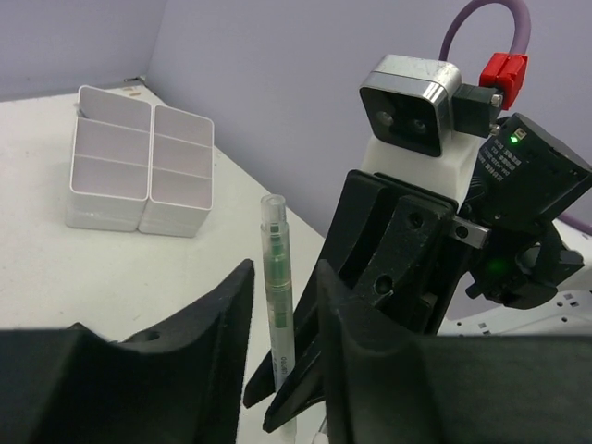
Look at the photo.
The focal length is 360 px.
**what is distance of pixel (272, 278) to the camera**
~0.129 metres

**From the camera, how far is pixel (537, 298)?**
~0.271 metres

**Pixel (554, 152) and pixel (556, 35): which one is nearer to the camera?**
pixel (554, 152)

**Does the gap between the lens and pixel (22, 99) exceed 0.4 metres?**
yes

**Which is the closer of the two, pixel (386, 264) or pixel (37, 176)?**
pixel (386, 264)

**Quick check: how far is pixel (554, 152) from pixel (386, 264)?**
~0.124 metres

